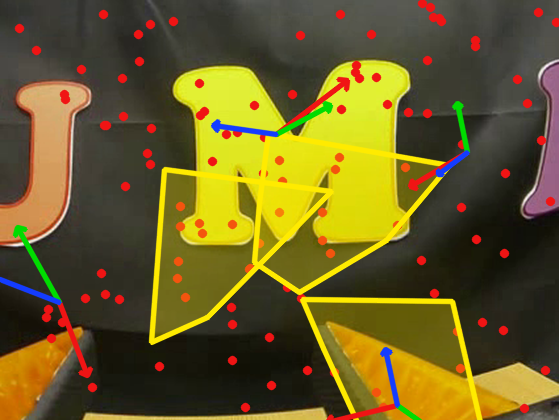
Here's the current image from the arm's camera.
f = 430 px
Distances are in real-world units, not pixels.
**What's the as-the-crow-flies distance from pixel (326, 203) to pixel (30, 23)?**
0.522 m

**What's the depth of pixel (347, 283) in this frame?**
0.640 m

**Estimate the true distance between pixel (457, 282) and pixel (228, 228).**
0.420 m

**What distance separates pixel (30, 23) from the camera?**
0.461 m

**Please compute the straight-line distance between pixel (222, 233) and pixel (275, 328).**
0.192 m

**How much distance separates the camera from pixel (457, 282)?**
0.694 m

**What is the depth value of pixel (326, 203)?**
0.604 m

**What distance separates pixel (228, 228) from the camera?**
0.580 m

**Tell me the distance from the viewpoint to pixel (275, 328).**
0.629 m

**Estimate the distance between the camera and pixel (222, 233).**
0.581 m

